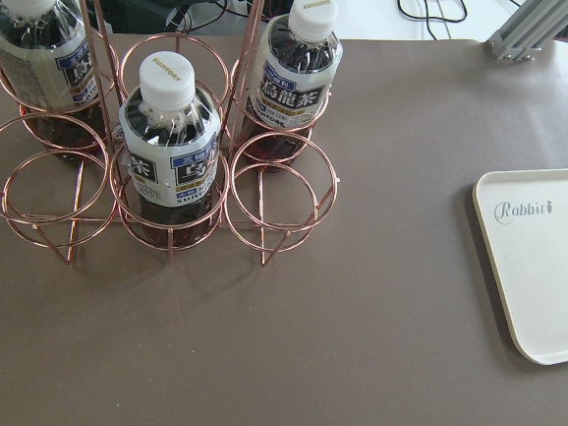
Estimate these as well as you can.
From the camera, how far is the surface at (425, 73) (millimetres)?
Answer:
Approximately 585 millimetres.
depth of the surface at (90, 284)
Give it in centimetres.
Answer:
I'd say 41.2 centimetres.
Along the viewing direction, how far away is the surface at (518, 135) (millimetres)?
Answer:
I'd estimate 586 millimetres.
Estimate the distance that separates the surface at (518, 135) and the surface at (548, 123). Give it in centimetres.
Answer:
Just about 5.8 centimetres.
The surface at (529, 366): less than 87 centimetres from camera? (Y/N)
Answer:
Y
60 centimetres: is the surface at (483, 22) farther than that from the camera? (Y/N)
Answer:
Y
